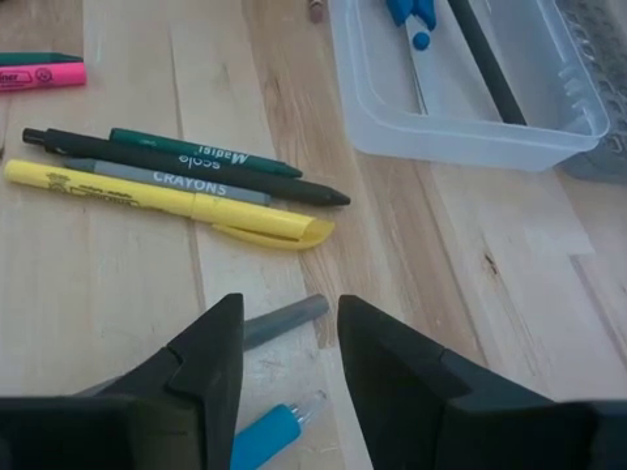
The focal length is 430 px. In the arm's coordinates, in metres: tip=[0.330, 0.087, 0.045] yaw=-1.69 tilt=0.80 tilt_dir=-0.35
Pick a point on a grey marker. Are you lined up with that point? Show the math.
Grey marker: pixel (284, 317)
Where the gripper would land, going straight down: (242, 350)
Error right in the picture ~ 0.016 m
Error up in the picture ~ 0.013 m
Picture right, in the arm's axes = (cos(yaw), sin(yaw)) = (cos(-1.69), sin(-1.69)) = (-0.119, -0.993)
Picture up, in the arm's axes = (-sin(yaw), cos(yaw)) = (0.993, -0.119)
Move = error right * picture right + error up * picture up = 0.016 * (-0.119, -0.993) + 0.013 * (0.993, -0.119) = (0.011, -0.017) m
Goal = tip + move = (0.330, 0.087) + (0.011, -0.017) = (0.341, 0.070) m
Distance to move = sqrt(0.011**2 + (-0.017)**2) = 0.02025 m
Lined up (within 0.02 m)? 0.02025 >= 0.02, so no
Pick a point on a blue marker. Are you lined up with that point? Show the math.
Blue marker: pixel (271, 435)
Where the gripper would land, going straight down: (242, 350)
Error right in the picture ~ 0.009 m
Error up in the picture ~ -0.030 m
Picture right, in the arm's axes = (cos(yaw), sin(yaw)) = (cos(-1.69), sin(-1.69)) = (-0.119, -0.993)
Picture up, in the arm's axes = (-sin(yaw), cos(yaw)) = (0.993, -0.119)
Move = error right * picture right + error up * picture up = 0.009 * (-0.119, -0.993) + (-0.030) * (0.993, -0.119) = (-0.031, -0.005) m
Goal = tip + move = (0.330, 0.087) + (-0.031, -0.005) = (0.299, 0.082) m
Distance to move = sqrt((-0.031)**2 + (-0.005)**2) = 0.031 m
Lined up (within 0.02 m)? 0.031 >= 0.02, so no
